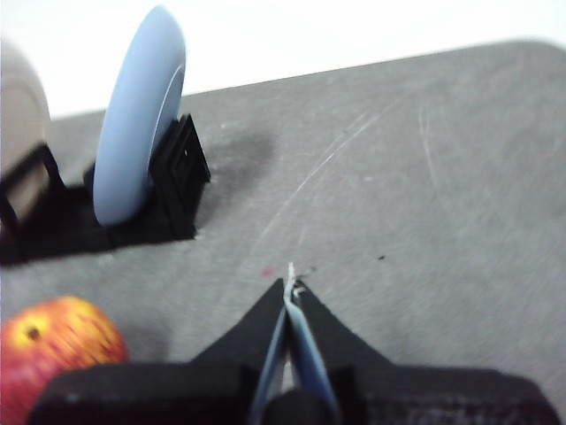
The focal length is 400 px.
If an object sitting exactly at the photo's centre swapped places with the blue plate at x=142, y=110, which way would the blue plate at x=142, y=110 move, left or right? Right
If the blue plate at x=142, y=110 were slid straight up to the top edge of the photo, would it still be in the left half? Yes
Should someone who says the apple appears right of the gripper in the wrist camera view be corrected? Yes
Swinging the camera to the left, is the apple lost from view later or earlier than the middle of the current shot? Later
